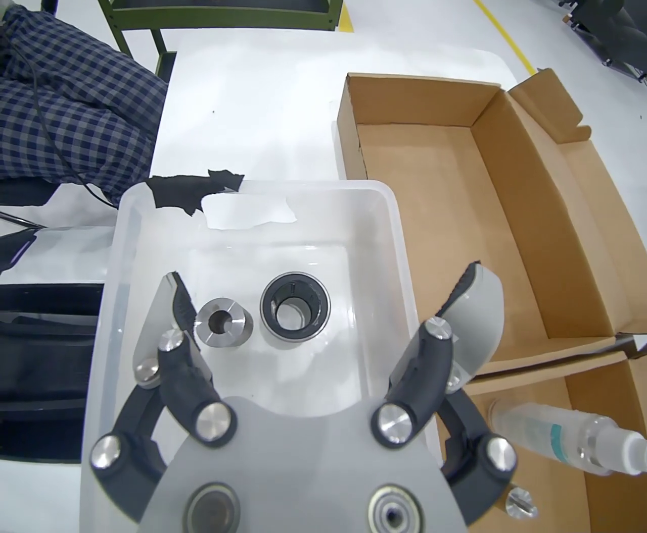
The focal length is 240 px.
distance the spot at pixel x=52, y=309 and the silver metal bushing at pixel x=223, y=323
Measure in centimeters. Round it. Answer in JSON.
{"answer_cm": 61}
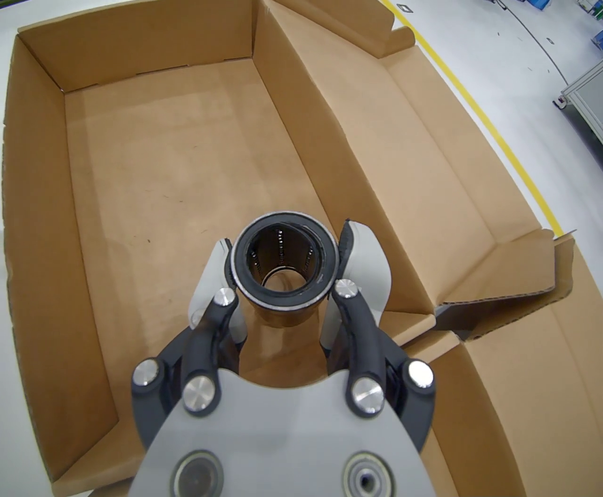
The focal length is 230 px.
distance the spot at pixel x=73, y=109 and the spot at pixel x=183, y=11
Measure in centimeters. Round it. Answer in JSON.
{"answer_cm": 14}
